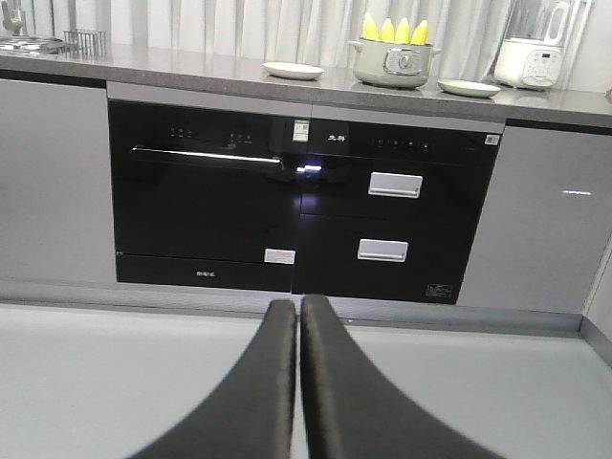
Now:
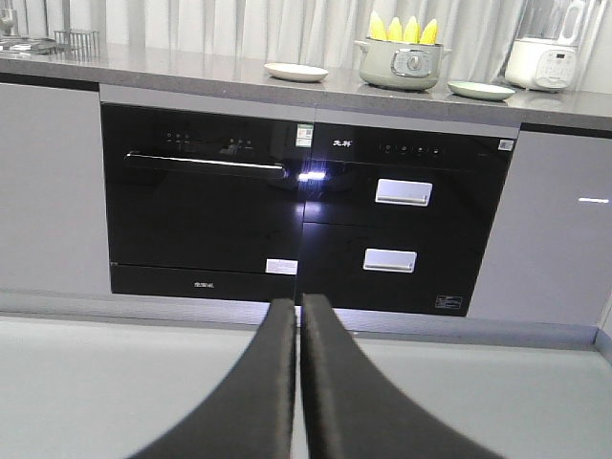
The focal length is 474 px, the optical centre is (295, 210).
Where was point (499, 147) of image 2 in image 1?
[486, 142]
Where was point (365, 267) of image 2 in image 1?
[359, 256]
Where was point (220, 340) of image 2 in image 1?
[221, 327]
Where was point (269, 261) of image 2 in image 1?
[267, 251]
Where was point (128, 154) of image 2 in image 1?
[134, 148]
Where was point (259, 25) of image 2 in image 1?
[258, 26]
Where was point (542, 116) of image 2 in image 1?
[526, 112]
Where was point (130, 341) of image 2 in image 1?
[135, 328]
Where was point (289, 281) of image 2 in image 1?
[286, 270]
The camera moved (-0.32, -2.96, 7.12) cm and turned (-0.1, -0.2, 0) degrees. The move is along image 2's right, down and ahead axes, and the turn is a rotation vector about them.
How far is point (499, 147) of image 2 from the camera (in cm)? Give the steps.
In image 1: (486, 142)
Lens distortion: small
Without the rotation = (486, 142) rotated by (0.1, 0.2, 0) degrees = (488, 141)
Shift in x = 488 − 499 = -11 px
Pixels from centre = 488 − 295 = 193 px
Depth = (focal length × move right − pixels from centre × move ahead) / shift = (474 × (-0.32) − 193 × 7.12) / (-11) = (-151.68 − 1374.16) / (-11) = -1525.84 / (-11) = 138.7 cm
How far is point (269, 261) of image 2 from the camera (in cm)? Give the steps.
In image 1: (267, 251)
Lens distortion: small
Without the rotation = (267, 251) rotated by (0.1, 0.2, 0) degrees = (269, 250)
Shift in y = 250 − 261 = -11 px
Pixels from centre = 250 − 210 = 40 px
Depth = (focal length × move down − pixels from centre × move ahead) / shift = (474 × (-2.96) − 40 × 7.12) / (-11) = (-1403.04 − 284.8) / (-11) = -1687.84 / (-11) = 153.4 cm
